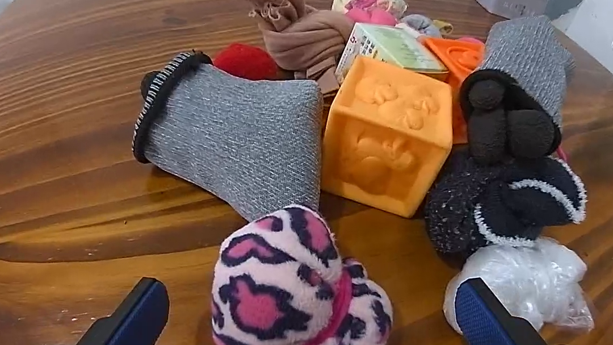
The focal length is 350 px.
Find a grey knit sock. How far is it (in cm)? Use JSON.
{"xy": [238, 138], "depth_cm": 14.7}
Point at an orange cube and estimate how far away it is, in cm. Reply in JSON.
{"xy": [391, 133], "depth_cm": 14.4}
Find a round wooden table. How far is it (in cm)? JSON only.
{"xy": [22, 178], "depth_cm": 16.2}
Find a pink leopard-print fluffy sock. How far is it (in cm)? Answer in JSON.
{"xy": [289, 292], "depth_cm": 10.0}
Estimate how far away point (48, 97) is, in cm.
21.4
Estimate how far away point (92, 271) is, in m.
0.135
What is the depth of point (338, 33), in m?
0.220
